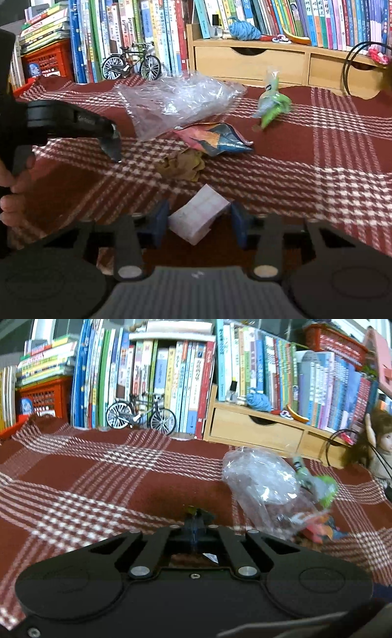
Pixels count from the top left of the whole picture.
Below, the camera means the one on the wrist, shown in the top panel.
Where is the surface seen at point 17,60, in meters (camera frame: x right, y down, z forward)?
(-0.590, -0.314, 0.544)

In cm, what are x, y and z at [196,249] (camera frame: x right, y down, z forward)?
(0.0, 6.3, 15.5)

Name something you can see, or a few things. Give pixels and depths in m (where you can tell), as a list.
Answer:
- toy bicycle [131, 63]: 0.545 m
- wooden drawer shelf [251, 59]: 0.438 m
- clear plastic bag [180, 99]
- red checked cloth [342, 150]: 0.232 m
- folded white-and-pink paper [199, 218]: 0.131 m
- green wrapper [274, 104]

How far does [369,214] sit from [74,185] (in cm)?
28.2

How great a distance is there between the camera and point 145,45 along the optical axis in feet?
1.75

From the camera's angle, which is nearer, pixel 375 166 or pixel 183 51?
pixel 375 166

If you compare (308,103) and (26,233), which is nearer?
(26,233)

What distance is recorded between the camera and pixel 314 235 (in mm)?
73

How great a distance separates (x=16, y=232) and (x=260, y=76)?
481 mm

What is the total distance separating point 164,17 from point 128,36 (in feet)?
0.37

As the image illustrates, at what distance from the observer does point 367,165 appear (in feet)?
0.67

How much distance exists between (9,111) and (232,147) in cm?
19.1

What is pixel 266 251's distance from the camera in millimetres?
67

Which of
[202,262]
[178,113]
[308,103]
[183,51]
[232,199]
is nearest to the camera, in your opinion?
[202,262]

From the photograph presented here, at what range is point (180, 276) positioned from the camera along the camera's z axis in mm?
56

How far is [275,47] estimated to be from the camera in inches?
16.13

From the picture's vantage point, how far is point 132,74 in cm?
55.0

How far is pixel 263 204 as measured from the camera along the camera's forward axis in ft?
0.60
